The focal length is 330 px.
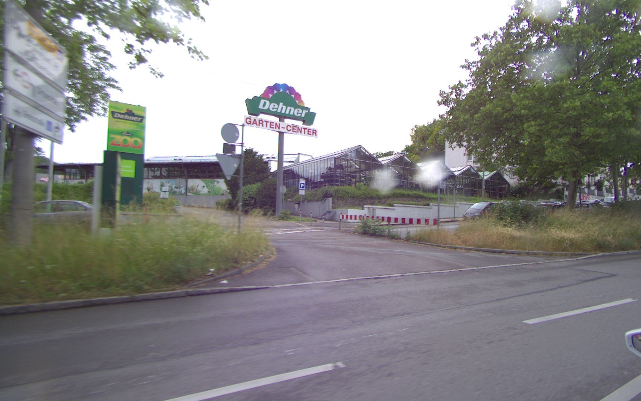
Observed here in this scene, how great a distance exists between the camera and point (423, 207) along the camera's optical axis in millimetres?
30933

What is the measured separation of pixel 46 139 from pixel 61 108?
0.71 meters

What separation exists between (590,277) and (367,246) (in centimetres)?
625

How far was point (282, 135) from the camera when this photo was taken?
93.0 ft

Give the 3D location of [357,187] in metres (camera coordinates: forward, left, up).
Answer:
(31.91, -3.38, 1.42)

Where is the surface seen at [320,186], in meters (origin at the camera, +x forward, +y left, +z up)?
(31.93, 0.22, 1.52)

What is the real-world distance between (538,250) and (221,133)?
1145cm

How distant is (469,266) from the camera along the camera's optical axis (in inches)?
349

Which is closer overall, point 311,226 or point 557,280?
point 557,280

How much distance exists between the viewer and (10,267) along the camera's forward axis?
5.39 meters

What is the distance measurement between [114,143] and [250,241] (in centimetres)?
1599

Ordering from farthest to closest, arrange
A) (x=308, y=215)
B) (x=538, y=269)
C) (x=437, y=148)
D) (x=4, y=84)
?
1. (x=437, y=148)
2. (x=308, y=215)
3. (x=538, y=269)
4. (x=4, y=84)

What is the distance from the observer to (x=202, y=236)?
7469mm

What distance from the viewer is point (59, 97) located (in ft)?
23.8

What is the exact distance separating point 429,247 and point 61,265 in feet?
35.3

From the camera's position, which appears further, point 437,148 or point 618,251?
point 437,148

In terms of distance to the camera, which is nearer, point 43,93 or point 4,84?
point 4,84

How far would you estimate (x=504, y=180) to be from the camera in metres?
48.3

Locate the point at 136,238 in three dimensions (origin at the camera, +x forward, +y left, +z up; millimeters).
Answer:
(7097, 4024, -730)

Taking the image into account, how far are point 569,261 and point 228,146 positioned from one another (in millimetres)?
10579

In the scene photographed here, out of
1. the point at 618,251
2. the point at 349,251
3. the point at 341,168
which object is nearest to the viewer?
the point at 349,251

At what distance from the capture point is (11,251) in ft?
17.6

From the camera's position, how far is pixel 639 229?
13.9m
